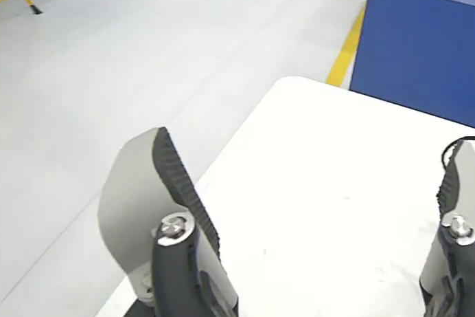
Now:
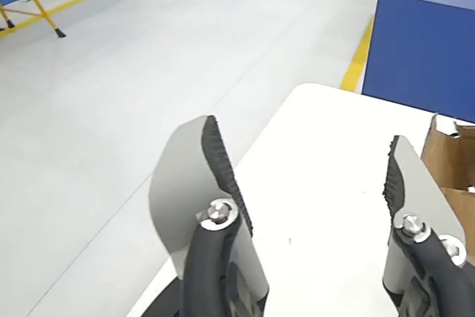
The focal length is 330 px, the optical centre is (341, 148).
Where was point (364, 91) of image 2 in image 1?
[351, 86]
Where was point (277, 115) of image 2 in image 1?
[258, 110]
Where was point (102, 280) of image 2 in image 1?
[75, 274]
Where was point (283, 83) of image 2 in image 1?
[269, 70]
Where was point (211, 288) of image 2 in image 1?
on the gripper
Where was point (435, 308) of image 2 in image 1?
on the gripper
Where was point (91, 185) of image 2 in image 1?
[65, 173]
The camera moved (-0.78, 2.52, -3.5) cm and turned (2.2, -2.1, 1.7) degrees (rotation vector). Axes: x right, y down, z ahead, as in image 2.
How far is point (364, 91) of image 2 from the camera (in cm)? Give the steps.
Same point in image 1: (351, 86)
Lens distortion: small
Without the rotation = (351, 86) rotated by (-2.2, 2.1, -1.7) degrees = (361, 98)
Parallax in y = 98 - 91 = 7 px, too small to triangulate
Depth by eye ≈ 128.1 cm
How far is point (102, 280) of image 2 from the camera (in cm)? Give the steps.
Same point in image 1: (75, 274)
Lens distortion: too large to triangulate
Depth by eye ≈ 106.0 cm
